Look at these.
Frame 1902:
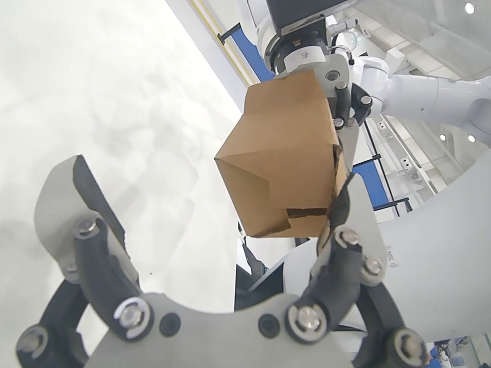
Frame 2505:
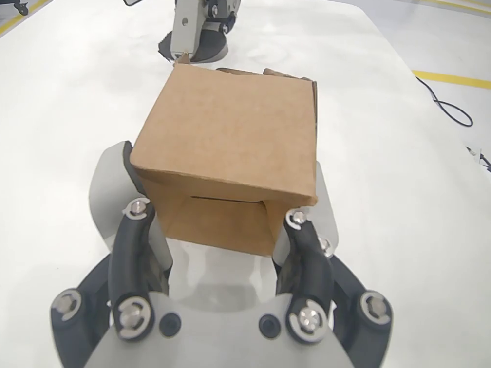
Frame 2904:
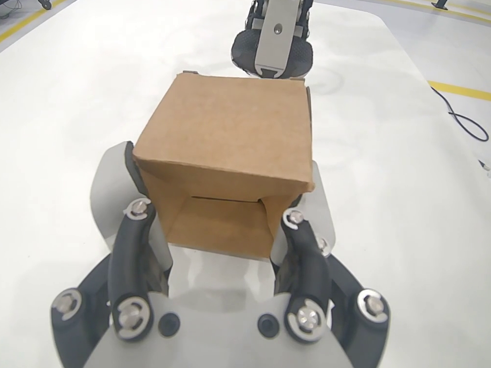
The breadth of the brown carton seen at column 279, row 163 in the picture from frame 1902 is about 7.7 cm.
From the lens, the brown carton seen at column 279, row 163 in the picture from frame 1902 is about 14.5 cm away.
